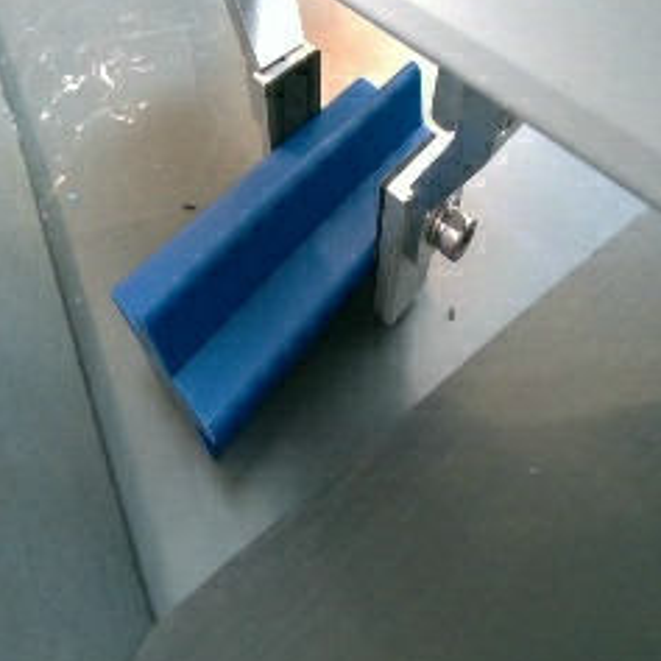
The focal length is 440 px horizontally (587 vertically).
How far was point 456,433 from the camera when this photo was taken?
4.02 inches

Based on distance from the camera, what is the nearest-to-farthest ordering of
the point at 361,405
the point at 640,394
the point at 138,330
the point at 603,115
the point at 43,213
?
1. the point at 603,115
2. the point at 640,394
3. the point at 138,330
4. the point at 361,405
5. the point at 43,213

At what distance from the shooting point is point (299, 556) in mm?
93

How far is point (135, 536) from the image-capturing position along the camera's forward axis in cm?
11.4

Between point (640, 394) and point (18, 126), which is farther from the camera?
point (18, 126)

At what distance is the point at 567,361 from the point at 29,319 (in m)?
0.142

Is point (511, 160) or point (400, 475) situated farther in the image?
point (511, 160)

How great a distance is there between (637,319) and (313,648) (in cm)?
9.2

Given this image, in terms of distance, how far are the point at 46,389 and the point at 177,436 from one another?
35mm

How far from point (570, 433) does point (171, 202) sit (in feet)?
0.468

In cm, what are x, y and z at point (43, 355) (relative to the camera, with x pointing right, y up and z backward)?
(-7.9, -0.5, -11.6)

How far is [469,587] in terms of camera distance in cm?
6.6

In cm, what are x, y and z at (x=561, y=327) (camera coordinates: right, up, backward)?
(6.3, 0.1, -11.8)

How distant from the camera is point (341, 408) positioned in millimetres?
131

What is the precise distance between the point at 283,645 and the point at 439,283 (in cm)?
10.4

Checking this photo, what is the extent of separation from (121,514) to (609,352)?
4.72 inches

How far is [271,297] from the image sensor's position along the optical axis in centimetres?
12.1

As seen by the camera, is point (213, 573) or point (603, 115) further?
point (213, 573)

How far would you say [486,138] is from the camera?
10.3cm

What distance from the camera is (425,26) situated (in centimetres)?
7.6

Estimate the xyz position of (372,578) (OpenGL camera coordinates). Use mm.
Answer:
(7, -33, -78)

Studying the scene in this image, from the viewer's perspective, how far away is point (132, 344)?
138 mm

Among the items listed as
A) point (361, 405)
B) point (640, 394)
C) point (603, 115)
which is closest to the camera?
point (603, 115)
